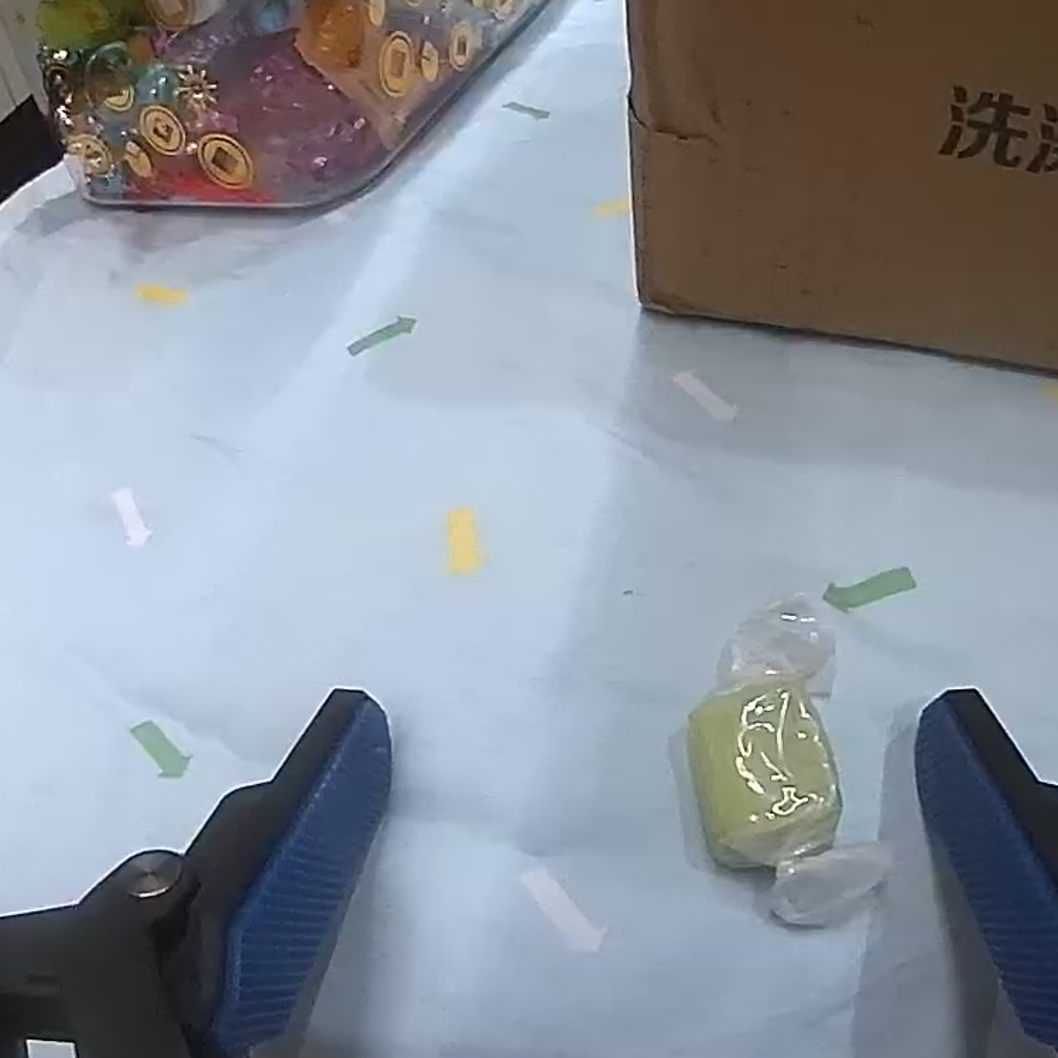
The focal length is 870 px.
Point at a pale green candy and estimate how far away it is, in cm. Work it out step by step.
Pixel: (760, 753)
Edges: (694, 788), (834, 761)
Size in the image = √((834 − 694)² + (788 − 761)²) = 143 px
True size ≈ 1.9 cm
Distance from the camera = focal length × true size / size in the image = 870 × 1.9 / 143 = 11.6 cm
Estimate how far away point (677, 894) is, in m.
0.11
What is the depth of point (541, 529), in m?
0.14
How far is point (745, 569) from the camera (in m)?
0.14
